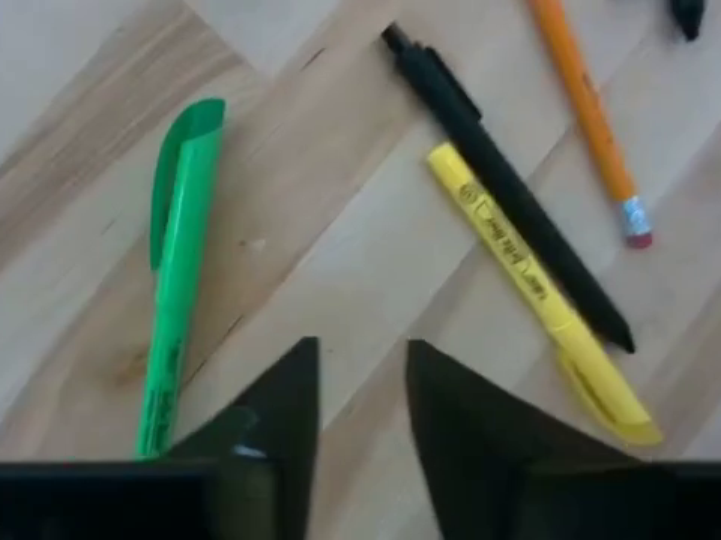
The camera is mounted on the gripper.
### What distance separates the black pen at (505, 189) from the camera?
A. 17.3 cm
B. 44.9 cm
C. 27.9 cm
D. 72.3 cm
A

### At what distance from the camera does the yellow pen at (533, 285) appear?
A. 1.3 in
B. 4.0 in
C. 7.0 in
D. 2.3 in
C

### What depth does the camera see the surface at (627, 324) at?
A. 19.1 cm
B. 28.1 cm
A

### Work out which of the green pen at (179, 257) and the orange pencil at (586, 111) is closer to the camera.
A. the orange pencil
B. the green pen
B

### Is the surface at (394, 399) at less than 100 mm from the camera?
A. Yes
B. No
B

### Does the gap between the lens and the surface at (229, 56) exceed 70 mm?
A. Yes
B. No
A

